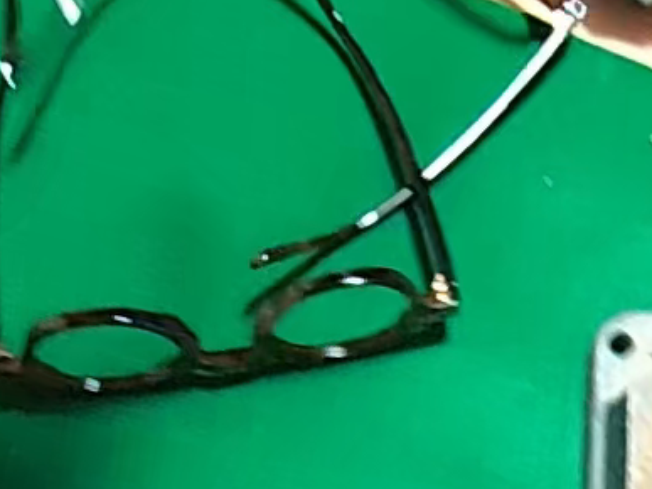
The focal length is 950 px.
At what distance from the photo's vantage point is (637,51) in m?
0.34

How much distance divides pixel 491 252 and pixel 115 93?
0.445ft

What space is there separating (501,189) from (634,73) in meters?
0.07

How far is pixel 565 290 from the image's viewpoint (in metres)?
0.30

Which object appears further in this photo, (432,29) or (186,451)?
(432,29)

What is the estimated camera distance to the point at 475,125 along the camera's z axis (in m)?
0.32

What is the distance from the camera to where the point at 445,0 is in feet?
1.13

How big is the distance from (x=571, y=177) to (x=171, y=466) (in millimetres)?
158

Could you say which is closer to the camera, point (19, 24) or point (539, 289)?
point (539, 289)

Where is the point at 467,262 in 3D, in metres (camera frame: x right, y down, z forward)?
(0.045, 0.006, 0.300)

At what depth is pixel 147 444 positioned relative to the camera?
0.28m

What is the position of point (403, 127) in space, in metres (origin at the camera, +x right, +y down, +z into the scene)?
(0.025, -0.037, 0.310)

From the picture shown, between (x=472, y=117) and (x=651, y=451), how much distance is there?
12.7 cm

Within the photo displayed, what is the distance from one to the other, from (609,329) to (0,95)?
8.24 inches

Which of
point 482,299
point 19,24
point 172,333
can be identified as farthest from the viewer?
point 19,24

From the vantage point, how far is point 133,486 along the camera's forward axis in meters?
0.28

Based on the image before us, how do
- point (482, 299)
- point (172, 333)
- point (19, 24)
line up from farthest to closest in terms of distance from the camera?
point (19, 24), point (482, 299), point (172, 333)

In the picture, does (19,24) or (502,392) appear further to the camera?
(19,24)

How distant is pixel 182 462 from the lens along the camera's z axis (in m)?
0.28

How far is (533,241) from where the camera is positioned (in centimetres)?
30.5

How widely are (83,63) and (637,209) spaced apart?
19.2 cm

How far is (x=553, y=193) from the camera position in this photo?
0.31 meters

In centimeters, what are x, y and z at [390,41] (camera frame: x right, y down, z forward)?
(2.2, -6.9, 33.2)
